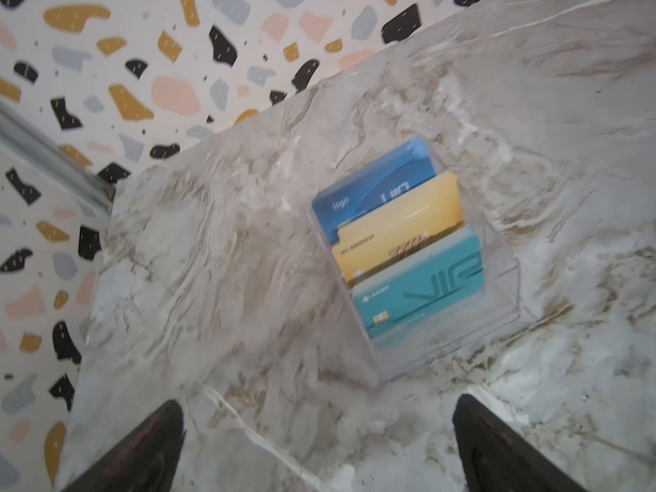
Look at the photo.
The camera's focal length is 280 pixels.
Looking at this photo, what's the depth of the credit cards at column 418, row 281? 18.0 cm
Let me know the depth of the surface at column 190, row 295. 28.5 cm
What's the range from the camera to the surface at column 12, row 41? 29.9 cm
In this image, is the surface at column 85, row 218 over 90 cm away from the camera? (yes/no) No
